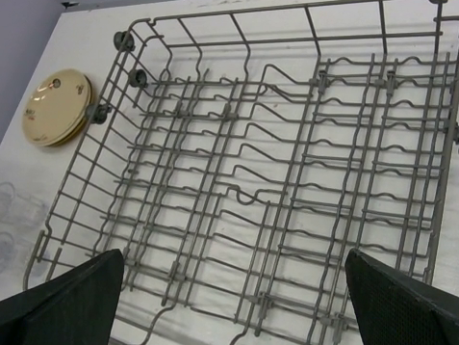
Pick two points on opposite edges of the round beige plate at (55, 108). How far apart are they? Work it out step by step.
Physical size: about 15.3 cm
Edges: (26, 137), (86, 78)
Apparent size = sqrt((86 - 26)^2 + (137 - 78)^2) = 84 px
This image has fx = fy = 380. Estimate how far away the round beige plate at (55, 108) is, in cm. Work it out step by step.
Distance = focal length * physical size / apparent size = 380 * 15.3 / 84 = 69.2 cm
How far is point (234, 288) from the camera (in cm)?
45.1
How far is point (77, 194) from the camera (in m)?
0.61
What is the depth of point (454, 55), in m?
0.44
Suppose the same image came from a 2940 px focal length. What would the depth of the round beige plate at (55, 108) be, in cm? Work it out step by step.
Distance = focal length * physical size / apparent size = 2940 * 15.3 / 84 = 535.5 cm
